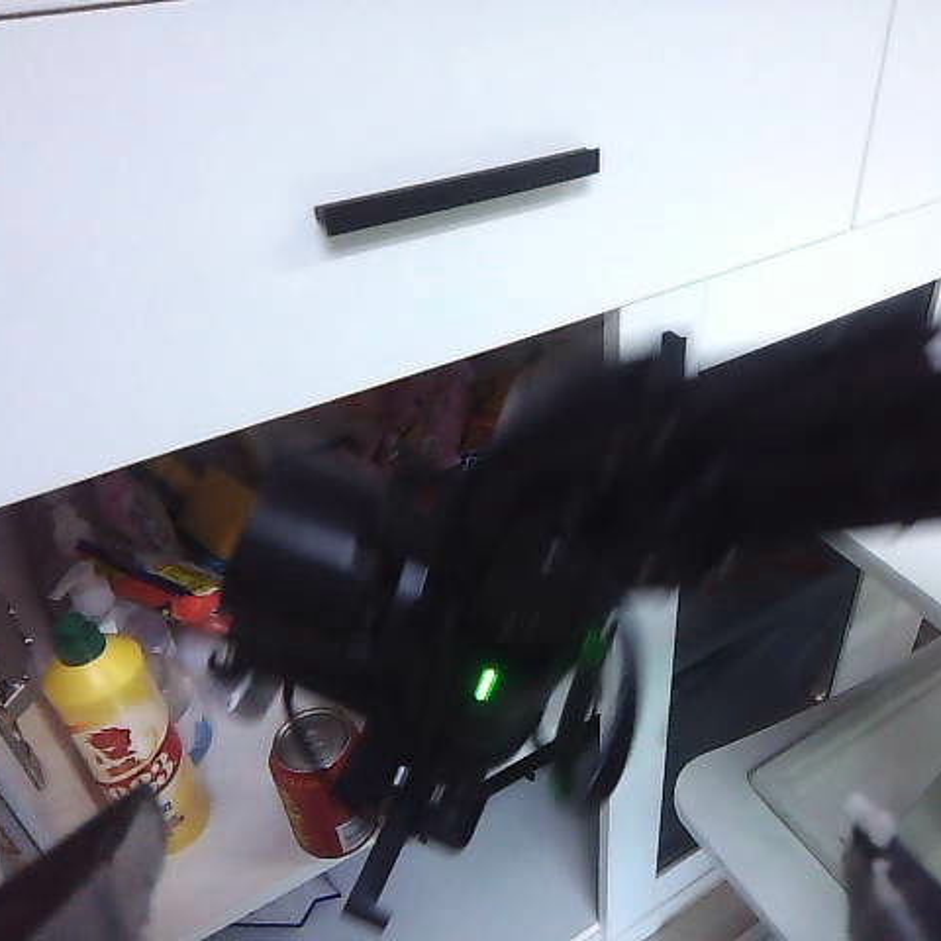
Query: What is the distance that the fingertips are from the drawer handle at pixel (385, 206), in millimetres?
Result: around 363 millimetres
